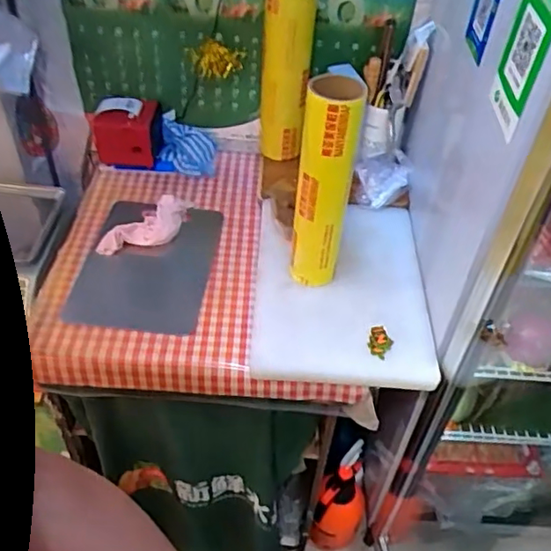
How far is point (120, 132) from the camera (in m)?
1.33
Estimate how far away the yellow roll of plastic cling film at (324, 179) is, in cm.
98.1
